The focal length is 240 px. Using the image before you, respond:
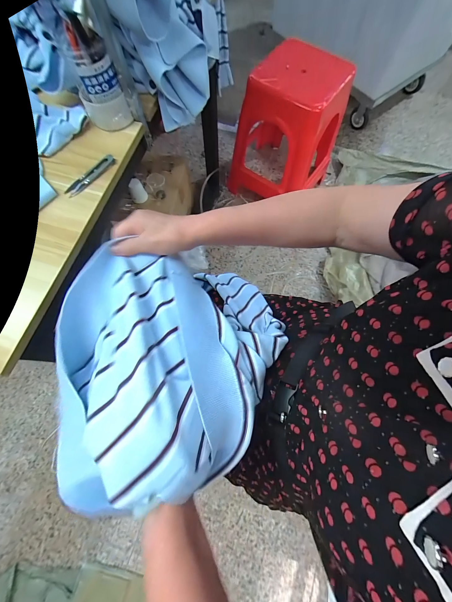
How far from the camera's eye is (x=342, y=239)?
11.82 inches

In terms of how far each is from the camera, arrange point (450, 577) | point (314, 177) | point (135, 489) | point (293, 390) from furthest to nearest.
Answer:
point (314, 177), point (293, 390), point (135, 489), point (450, 577)

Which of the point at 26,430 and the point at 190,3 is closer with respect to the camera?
the point at 190,3

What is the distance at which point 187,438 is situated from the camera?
20.3 centimetres

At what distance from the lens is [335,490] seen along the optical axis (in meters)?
0.186

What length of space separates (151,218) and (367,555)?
351 mm

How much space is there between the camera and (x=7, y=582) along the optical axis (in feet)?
2.690

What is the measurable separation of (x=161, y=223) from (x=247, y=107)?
93.6 cm

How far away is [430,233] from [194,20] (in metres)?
0.609

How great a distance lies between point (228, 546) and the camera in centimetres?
84.3

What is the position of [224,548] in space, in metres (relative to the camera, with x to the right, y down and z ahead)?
(-0.008, 0.878, 0.842)

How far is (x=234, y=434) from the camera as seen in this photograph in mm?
259

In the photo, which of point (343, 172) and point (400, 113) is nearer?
point (343, 172)

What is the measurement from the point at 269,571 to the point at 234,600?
5.50 inches

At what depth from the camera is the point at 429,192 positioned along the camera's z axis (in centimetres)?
19.9

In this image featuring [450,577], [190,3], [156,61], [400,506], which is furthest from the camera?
[190,3]

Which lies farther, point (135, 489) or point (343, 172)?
point (343, 172)

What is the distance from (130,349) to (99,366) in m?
0.039

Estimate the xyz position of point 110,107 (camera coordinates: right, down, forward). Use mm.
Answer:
(-203, -337, 410)

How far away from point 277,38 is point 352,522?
103.80 inches

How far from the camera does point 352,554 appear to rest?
0.163 meters

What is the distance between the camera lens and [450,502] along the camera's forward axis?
0.391 feet

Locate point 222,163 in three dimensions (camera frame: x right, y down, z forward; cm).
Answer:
(-2.5, -80.6, 138.8)
